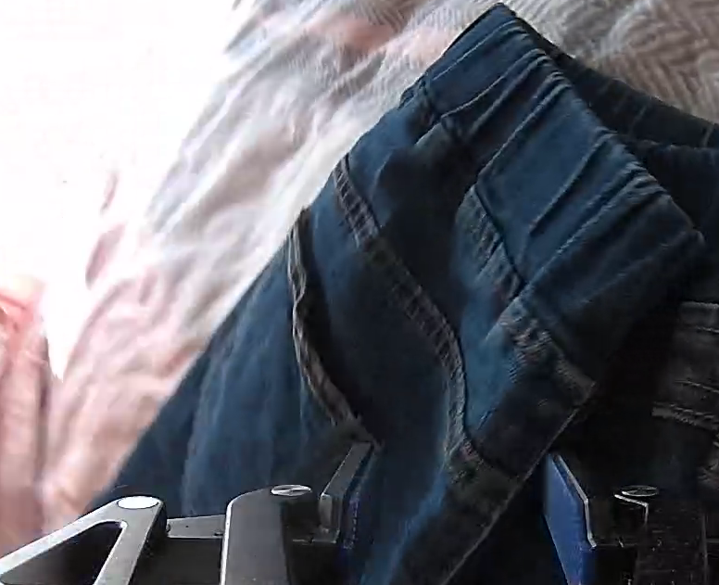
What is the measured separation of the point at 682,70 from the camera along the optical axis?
18.8 cm

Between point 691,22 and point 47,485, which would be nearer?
point 691,22

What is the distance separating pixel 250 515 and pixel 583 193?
0.100 m

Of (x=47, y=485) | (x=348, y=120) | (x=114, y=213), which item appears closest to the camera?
(x=348, y=120)

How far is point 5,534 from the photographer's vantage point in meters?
0.781

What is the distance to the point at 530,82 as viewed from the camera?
0.610 feet

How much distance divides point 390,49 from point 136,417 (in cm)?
35.4

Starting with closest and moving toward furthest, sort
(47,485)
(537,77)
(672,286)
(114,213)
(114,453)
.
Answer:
(672,286), (537,77), (114,453), (47,485), (114,213)

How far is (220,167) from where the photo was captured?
0.570 m

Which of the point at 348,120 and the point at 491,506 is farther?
the point at 348,120

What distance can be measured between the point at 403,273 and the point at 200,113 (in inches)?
23.15

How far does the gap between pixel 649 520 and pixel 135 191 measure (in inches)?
34.96

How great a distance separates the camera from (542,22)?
25.8 centimetres

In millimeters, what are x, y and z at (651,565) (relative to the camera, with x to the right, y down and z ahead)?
(33, 32, 70)

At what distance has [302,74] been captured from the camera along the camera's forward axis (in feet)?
1.634

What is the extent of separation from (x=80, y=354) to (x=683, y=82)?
2.652ft

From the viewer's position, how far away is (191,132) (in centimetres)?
71.0

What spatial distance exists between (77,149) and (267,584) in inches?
101.14

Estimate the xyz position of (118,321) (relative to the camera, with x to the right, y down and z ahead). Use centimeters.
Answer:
(-26.2, 3.0, 71.7)

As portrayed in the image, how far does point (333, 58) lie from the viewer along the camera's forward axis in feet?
1.509

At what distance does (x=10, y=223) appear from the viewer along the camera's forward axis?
1.714m

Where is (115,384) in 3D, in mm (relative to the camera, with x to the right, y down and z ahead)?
(-235, 86, 630)

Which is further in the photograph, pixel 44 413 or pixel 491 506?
pixel 44 413
